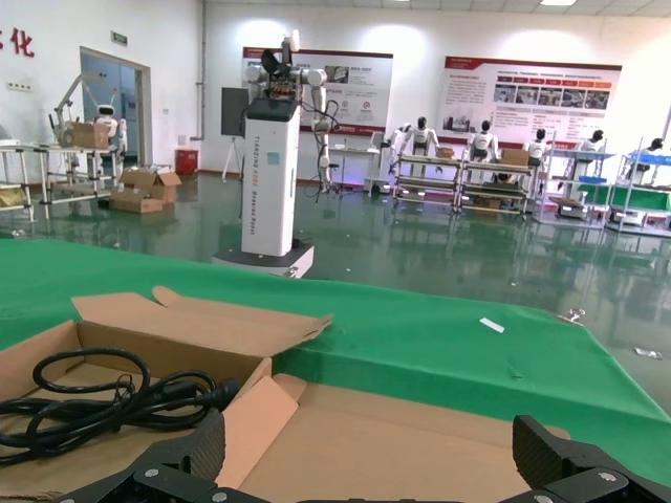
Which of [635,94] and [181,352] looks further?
[635,94]

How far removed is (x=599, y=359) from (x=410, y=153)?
578.3 centimetres

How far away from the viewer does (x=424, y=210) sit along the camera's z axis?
577.9 centimetres

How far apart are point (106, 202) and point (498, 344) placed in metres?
5.26

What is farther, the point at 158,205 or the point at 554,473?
the point at 158,205

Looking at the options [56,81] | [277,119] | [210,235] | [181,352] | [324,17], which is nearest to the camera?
[181,352]

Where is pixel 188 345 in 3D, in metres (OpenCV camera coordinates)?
(-0.167, 0.102, 0.457)

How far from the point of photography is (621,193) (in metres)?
5.26

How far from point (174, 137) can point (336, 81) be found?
273.6 centimetres

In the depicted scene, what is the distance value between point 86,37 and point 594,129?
6.92m

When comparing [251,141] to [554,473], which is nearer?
[554,473]

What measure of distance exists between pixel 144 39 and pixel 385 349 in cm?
671.1

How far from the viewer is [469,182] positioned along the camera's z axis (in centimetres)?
584.0

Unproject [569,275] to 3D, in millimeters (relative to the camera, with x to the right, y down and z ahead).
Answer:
(2057, 186, 3617)

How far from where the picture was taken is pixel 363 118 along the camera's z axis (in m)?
6.37

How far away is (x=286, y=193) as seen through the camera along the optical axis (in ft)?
8.42

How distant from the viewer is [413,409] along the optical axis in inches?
17.93

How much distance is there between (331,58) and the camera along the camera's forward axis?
20.351ft

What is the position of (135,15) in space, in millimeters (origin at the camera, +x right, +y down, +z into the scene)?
(-2780, -3291, 5589)

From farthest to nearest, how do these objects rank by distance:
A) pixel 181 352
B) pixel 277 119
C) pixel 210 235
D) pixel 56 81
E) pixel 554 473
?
pixel 56 81 → pixel 210 235 → pixel 277 119 → pixel 181 352 → pixel 554 473

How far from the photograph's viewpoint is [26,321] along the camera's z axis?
56.3 cm

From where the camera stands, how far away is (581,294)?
3.19 meters

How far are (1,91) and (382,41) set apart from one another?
480.6 cm
